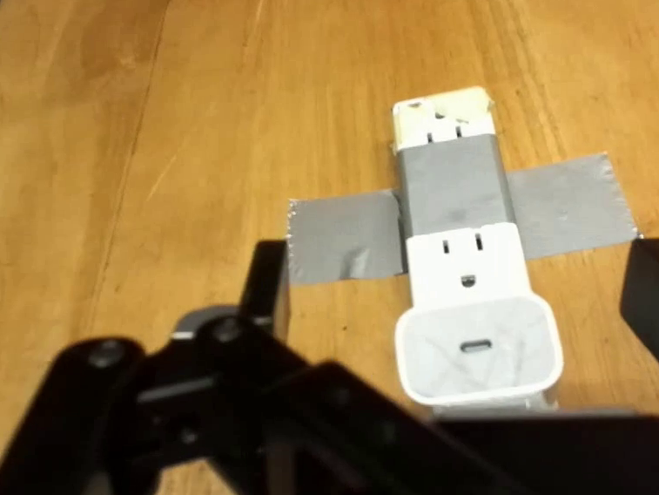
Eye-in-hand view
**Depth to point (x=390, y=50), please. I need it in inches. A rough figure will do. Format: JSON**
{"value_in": 14}

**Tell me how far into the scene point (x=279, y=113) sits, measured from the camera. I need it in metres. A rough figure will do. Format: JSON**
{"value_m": 0.36}

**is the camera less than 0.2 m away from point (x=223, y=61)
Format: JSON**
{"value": false}

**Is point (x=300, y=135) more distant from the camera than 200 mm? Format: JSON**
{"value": true}

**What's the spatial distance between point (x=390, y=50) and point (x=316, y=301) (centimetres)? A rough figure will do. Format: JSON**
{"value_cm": 16}

